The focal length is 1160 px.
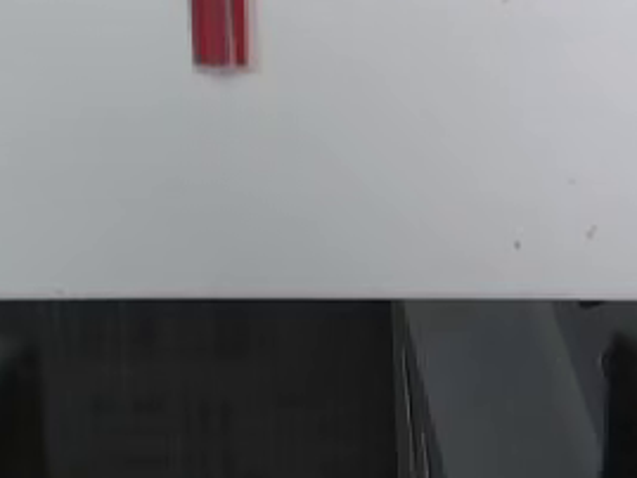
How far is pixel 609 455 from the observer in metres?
0.118

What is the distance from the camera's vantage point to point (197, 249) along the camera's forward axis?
228 millimetres

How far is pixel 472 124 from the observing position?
21.6 cm

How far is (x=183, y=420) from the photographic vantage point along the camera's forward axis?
42.38 inches

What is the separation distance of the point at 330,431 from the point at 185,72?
879 millimetres

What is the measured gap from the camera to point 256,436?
1.075 m

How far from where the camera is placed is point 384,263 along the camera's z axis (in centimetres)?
22.7

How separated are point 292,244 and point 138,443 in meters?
0.901

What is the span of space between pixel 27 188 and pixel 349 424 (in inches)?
33.91

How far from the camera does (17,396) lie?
0.110 meters

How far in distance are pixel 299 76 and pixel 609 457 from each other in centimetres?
11.4

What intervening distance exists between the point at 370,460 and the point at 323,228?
875mm

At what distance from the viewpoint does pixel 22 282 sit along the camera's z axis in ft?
0.763

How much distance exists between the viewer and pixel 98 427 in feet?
3.577

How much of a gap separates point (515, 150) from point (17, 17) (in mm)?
96

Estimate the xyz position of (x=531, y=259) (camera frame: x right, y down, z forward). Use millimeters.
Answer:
(41, 4, 225)

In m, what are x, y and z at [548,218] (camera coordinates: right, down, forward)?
(0.044, -0.004, 0.222)

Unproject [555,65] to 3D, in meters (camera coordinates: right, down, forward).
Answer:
(0.043, -0.032, 0.211)
